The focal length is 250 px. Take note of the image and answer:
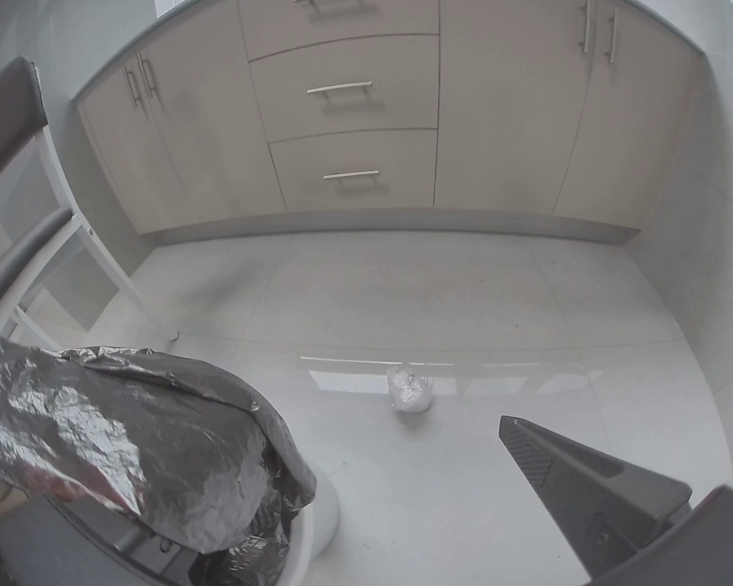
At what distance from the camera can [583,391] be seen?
1.213ft

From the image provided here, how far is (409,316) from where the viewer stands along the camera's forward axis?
0.558 m

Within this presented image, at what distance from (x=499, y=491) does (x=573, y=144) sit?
80.2cm

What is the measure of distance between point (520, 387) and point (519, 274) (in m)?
0.342

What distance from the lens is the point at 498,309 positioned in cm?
54.1

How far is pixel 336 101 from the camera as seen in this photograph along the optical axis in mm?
502

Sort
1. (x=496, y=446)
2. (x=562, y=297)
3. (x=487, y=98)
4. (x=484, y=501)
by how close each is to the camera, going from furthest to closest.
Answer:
(x=562, y=297) → (x=487, y=98) → (x=496, y=446) → (x=484, y=501)

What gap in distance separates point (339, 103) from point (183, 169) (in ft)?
1.829

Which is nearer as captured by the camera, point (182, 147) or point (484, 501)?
point (484, 501)

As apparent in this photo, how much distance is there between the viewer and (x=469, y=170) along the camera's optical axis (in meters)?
0.582

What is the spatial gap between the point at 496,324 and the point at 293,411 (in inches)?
18.49

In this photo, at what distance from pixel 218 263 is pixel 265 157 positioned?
0.410 metres

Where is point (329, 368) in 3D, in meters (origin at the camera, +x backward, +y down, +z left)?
(-0.487, 0.153, 0.077)

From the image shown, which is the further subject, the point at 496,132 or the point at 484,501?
the point at 496,132

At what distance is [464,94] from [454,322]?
53.2 centimetres

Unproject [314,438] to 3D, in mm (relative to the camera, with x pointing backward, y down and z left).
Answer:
(-390, 255, 93)

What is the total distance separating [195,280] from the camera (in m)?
0.753

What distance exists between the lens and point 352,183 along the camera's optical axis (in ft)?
2.161

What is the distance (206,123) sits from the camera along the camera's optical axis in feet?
1.785

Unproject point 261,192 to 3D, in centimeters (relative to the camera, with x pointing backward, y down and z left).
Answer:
(-70.5, -31.2, 32.7)

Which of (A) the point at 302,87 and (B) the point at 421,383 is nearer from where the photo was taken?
(B) the point at 421,383

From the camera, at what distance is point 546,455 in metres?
0.056

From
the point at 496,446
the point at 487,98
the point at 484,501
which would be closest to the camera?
the point at 484,501
